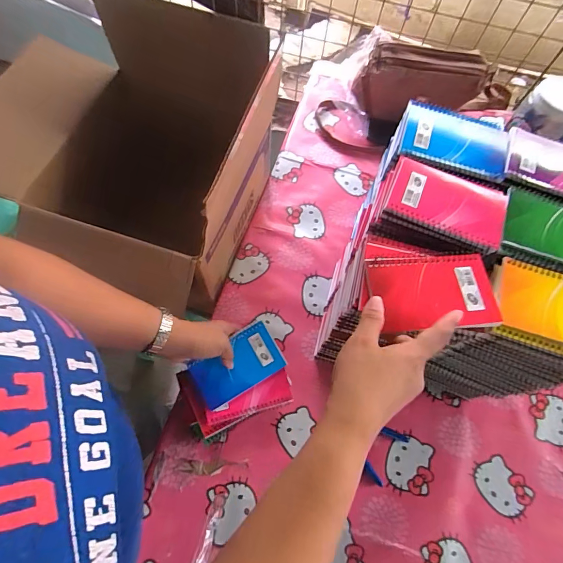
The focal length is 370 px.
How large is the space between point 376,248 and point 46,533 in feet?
1.174

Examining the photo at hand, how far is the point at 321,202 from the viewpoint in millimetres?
749

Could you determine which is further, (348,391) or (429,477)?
(429,477)

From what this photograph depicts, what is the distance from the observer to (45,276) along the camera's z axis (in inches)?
15.14

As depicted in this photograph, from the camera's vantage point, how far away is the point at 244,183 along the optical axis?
1.961 ft

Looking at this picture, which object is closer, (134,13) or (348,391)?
(348,391)

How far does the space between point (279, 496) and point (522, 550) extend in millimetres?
501

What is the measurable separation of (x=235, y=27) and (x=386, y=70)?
1.197 ft

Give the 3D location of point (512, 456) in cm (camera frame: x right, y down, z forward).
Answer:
(36.7, 27.7, 58.2)

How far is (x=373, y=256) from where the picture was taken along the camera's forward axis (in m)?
0.401

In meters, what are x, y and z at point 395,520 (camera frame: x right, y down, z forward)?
(0.166, 0.350, 0.537)

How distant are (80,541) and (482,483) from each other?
0.583 meters

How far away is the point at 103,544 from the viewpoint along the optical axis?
213mm

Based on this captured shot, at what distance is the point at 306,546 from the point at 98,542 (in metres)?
0.129

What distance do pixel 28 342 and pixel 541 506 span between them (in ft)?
2.331

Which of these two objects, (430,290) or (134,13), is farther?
(134,13)

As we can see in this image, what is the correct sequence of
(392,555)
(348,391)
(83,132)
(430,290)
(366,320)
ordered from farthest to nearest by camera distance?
(83,132)
(392,555)
(430,290)
(366,320)
(348,391)

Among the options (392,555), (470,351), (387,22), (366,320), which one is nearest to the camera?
(366,320)

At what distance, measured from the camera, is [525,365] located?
0.427 metres

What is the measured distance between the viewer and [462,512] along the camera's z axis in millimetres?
548

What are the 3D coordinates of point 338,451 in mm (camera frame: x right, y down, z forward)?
(42, 126, 272)

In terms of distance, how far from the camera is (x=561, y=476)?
57.2 cm

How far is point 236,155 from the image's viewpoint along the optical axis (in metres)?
0.508
